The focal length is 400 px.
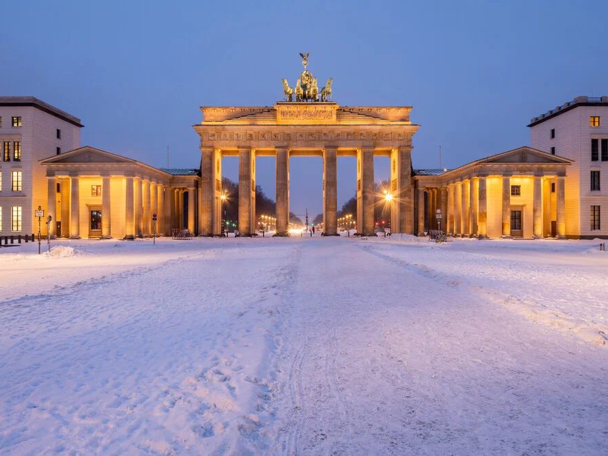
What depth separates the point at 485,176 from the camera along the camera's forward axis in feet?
172

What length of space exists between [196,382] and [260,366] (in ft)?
3.02

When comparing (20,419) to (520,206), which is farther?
(520,206)

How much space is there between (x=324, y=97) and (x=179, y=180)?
26.7m

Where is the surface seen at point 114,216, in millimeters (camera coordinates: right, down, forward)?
(-26461, -1633, 56051)

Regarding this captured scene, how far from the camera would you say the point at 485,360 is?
5.90 metres

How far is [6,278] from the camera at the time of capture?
15.1m

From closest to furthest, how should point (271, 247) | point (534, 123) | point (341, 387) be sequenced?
point (341, 387) → point (271, 247) → point (534, 123)

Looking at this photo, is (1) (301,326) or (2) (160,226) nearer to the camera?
(1) (301,326)

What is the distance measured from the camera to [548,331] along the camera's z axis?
740cm

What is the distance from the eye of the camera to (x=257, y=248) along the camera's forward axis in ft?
109

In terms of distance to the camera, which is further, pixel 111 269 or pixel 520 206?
pixel 520 206

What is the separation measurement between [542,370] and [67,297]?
11248 millimetres

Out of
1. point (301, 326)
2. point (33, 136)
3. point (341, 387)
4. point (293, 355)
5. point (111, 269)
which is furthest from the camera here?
point (33, 136)

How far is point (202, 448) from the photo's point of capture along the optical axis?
142 inches

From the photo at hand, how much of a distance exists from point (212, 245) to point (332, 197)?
24.7 metres

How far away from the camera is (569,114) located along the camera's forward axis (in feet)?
176

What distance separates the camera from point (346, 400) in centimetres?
463

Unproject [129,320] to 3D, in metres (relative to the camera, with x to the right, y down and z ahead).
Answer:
(-3.67, 1.94, 8.45)

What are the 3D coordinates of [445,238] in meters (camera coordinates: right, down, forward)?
(15.53, 1.19, 43.87)

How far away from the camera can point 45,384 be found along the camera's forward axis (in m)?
5.03

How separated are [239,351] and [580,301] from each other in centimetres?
893

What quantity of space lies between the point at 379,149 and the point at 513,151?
1825 centimetres
